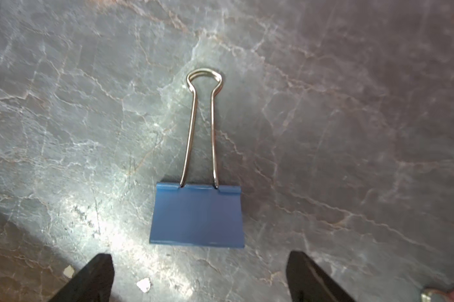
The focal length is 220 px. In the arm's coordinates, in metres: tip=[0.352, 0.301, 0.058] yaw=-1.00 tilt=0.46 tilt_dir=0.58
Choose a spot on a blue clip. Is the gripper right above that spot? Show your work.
Blue clip: at (197, 212)
Spot straight below the gripper: (198, 243)
Offset right in the picture ≈ 0.000 m
Offset up in the picture ≈ 0.012 m
Picture right, in the arm's axes = (cos(yaw), sin(yaw)) = (cos(-1.00), sin(-1.00)) = (0.540, -0.841)
Picture up, in the arm's axes = (-sin(yaw), cos(yaw)) = (0.841, 0.540)
Move = offset right × picture right + offset up × picture up = 0.000 × (0.540, -0.841) + 0.012 × (0.841, 0.540) = (0.010, 0.006) m
New position = tip + move = (0.352, 0.301) + (0.010, 0.006) = (0.362, 0.307) m
Length of the move = √(0.010² + 0.006²) = 0.012 m
Lined up (within 0.02 m)? 0.012 < 0.02, so yes
